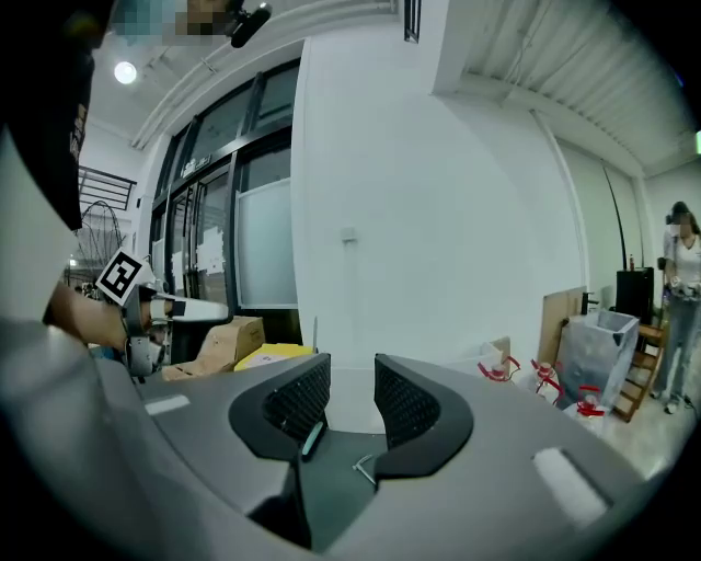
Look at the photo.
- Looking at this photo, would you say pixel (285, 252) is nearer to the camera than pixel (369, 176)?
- No
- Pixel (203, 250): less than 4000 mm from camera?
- Yes
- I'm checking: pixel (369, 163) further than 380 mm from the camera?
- Yes
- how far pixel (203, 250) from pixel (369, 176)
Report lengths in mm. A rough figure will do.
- 2032 mm
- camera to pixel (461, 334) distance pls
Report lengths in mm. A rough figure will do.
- 866 mm
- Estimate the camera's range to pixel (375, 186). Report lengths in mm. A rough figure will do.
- 939 mm
